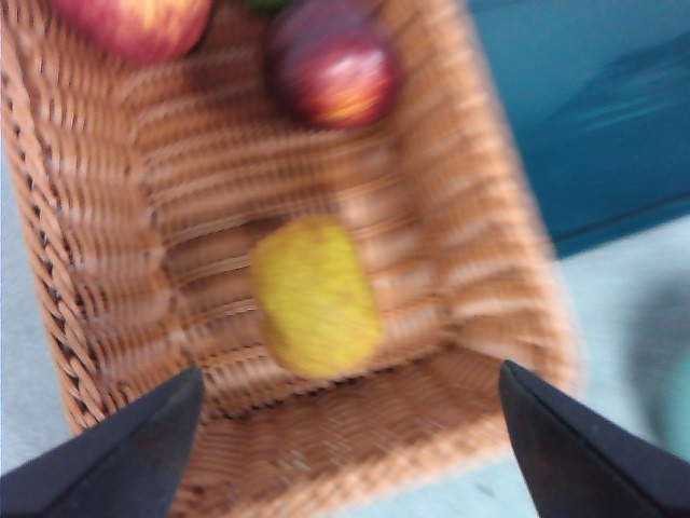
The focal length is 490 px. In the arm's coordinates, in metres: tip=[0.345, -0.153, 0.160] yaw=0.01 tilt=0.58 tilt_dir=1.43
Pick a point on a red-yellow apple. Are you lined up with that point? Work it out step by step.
Red-yellow apple: pixel (142, 31)
Going straight down, the gripper lands at: (337, 372)
Offset right in the picture ≈ -0.085 m
Offset up in the picture ≈ 0.143 m
Picture right, in the arm's axes = (cos(yaw), sin(yaw)) = (cos(0.01), sin(0.01)) = (1.000, 0.010)
Picture up, in the arm's axes = (-sin(yaw), cos(yaw)) = (-0.010, 1.000)
Move = offset right × picture right + offset up × picture up = -0.085 × (1.000, 0.010) + 0.143 × (-0.010, 1.000) = (-0.086, 0.142) m
Target = tip + move = (0.345, -0.153) + (-0.086, 0.142) = (0.259, -0.011) m
Length of the move = √((-0.086)² + 0.142²) = 0.166 m
Lined up (within 0.02 m)? 0.166 ≥ 0.02, so no
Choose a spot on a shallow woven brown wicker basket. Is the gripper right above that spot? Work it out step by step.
Shallow woven brown wicker basket: pixel (154, 172)
Going straight down, the gripper lands at: (337, 372)
Offset right in the picture ≈ -0.091 m
Offset up in the picture ≈ 0.099 m
Picture right, in the arm's axes = (cos(yaw), sin(yaw)) = (cos(0.01), sin(0.01)) = (1.000, 0.010)
Picture up, in the arm's axes = (-sin(yaw), cos(yaw)) = (-0.010, 1.000)
Move = offset right × picture right + offset up × picture up = -0.091 × (1.000, 0.010) + 0.099 × (-0.010, 1.000) = (-0.092, 0.098) m
Target = tip + move = (0.345, -0.153) + (-0.092, 0.098) = (0.253, -0.055) m
Length of the move = √((-0.092)² + 0.098²) = 0.134 m
Lined up (within 0.02 m)? 0.134 ≥ 0.02, so no
